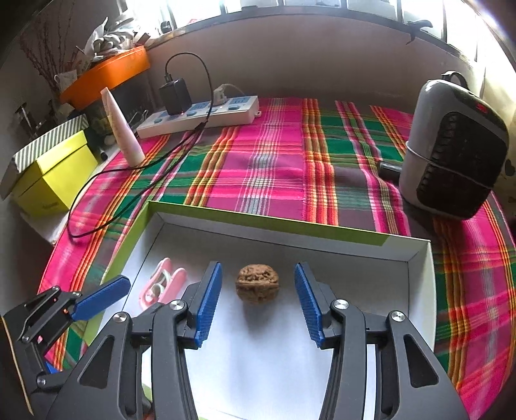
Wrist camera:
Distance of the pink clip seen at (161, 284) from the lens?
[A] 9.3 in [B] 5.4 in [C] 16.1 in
[B] 5.4 in
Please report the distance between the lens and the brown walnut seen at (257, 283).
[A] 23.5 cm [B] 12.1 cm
[B] 12.1 cm
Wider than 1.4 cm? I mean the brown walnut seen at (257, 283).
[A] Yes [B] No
[A] Yes
